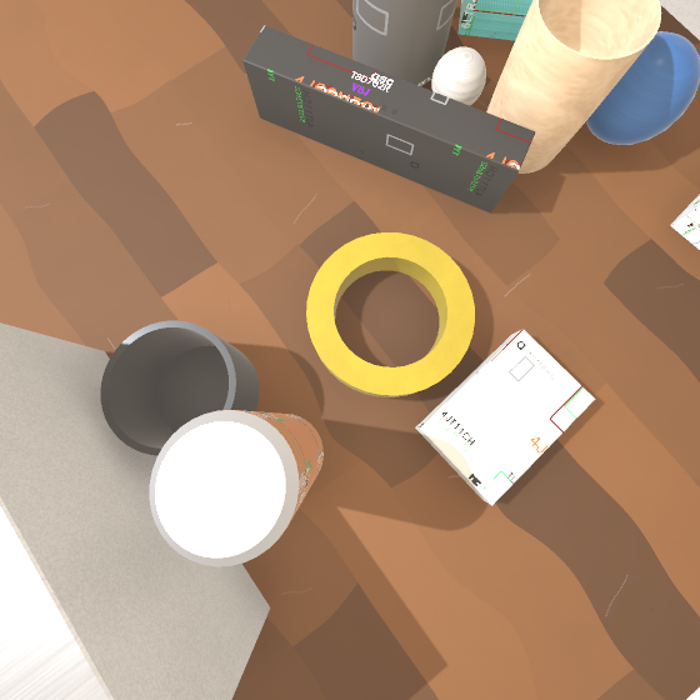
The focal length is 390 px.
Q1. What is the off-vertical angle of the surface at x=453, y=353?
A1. 90 degrees

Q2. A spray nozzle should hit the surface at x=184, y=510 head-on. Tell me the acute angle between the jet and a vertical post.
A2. 0 degrees

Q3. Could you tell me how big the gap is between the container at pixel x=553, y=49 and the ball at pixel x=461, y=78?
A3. 0.4in

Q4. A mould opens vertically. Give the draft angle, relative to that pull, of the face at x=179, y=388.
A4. 90 degrees

